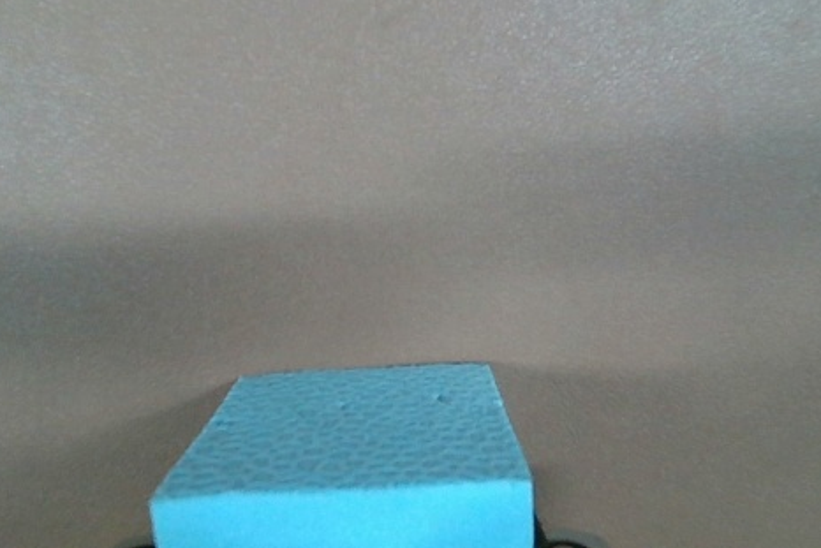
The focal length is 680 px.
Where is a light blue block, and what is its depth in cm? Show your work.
Pixel: (362, 474)
Edge pixels: (158, 490), (527, 468)
Size in the image = sqrt((527 - 158)^2 + (490 - 468)^2) = 370 px
True size: about 5.7 cm
Depth = focal length * true size / size in the image = 680 * 5.7 / 370 = 10.5 cm
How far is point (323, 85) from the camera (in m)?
0.15
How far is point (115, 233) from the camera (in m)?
0.15
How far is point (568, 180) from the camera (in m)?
0.16
